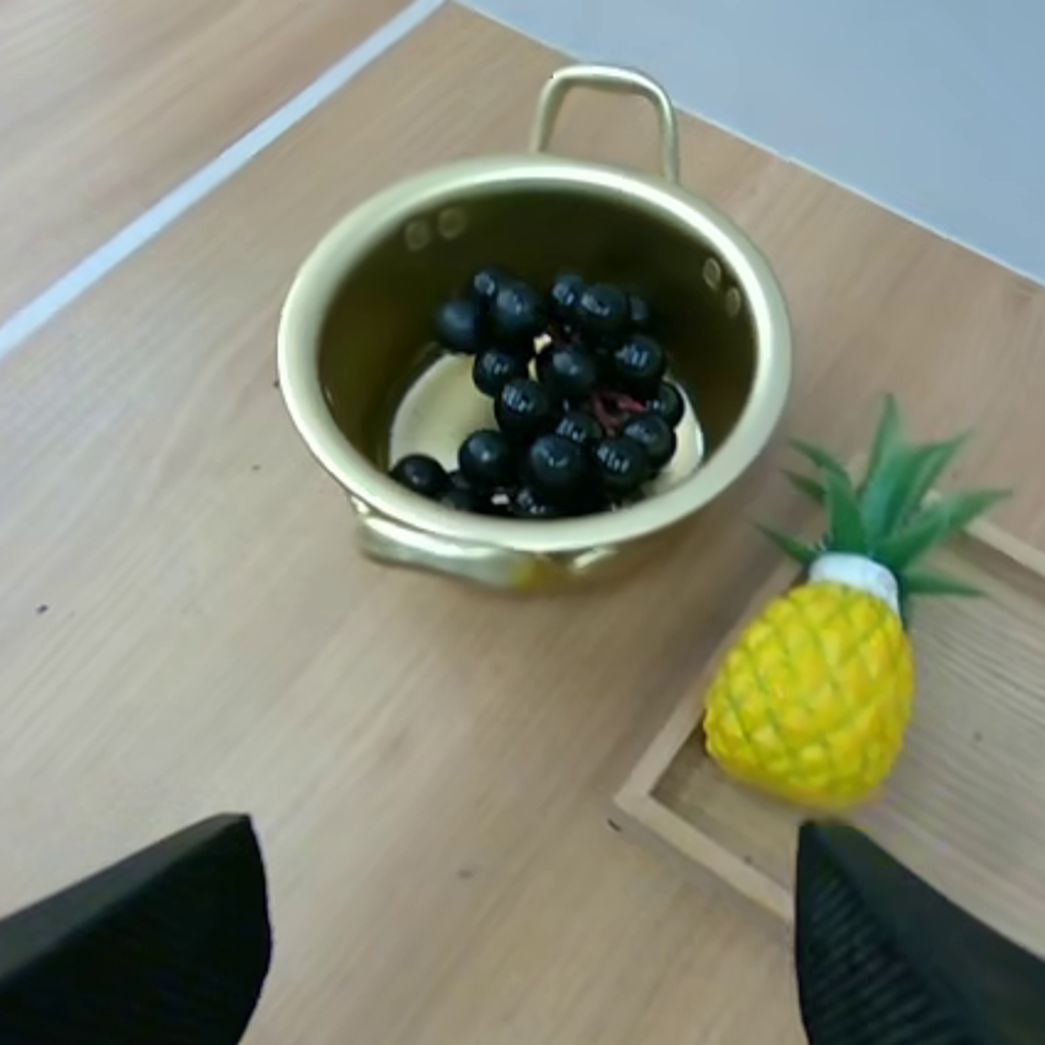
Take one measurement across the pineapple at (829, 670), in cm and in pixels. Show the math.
Actual size: about 11.5 cm
Opposite edges: (783, 795), (913, 445)
Size in pixels = sqrt((913 - 783)^2 + (795 - 445)^2) = 373 px
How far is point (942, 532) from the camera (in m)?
0.300
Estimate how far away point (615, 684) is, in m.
0.332
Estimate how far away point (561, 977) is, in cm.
28.9
